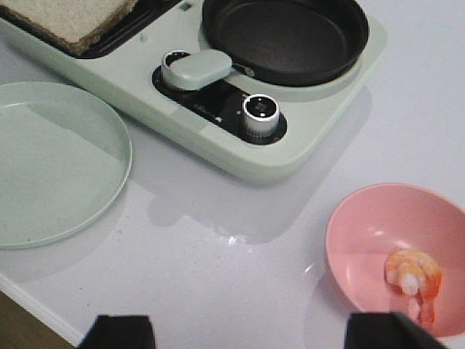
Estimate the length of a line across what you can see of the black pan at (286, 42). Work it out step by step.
Actual size ≈ 15.0 cm
Edges: (209, 42), (366, 42)
Apparent size = 366 - 209 = 157 px
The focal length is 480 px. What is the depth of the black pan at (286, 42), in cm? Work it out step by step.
Distance = focal length × actual size / apparent size = 480 × 15.0 / 157 = 45.9 cm
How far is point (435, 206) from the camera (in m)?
0.40
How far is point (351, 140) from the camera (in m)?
0.50
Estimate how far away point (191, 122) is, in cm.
40.7
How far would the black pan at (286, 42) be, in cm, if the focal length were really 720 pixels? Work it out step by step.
Distance = focal length × actual size / apparent size = 720 × 15.0 / 157 = 68.8 cm
